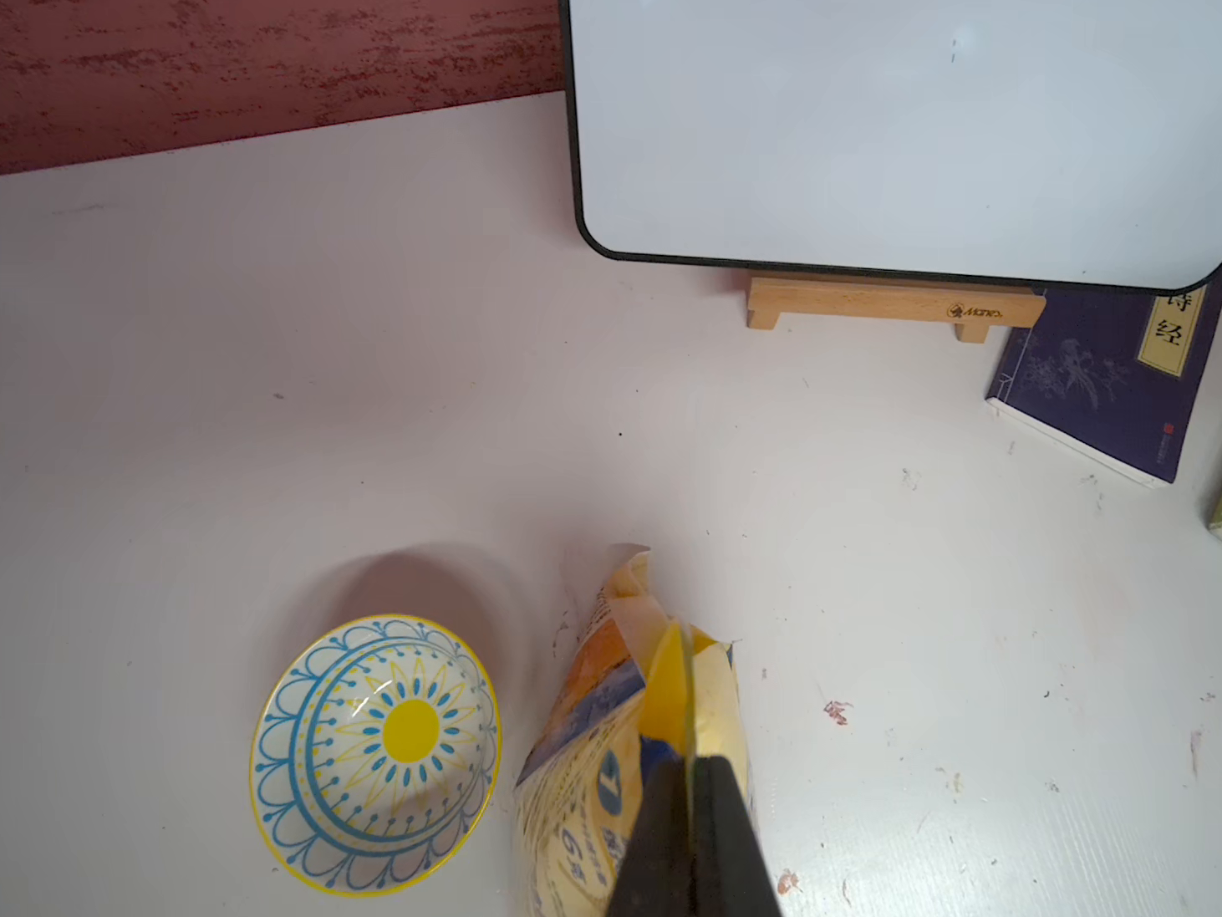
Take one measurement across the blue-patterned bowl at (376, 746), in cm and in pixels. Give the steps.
Physical size ~ 12.1 cm
Edge pixels: (279, 683), (472, 828)
Size in pixels = sqrt((472 - 279)**2 + (828 - 683)**2) = 241 px
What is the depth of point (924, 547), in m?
0.377
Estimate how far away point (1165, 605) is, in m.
0.378
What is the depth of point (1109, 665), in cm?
36.6
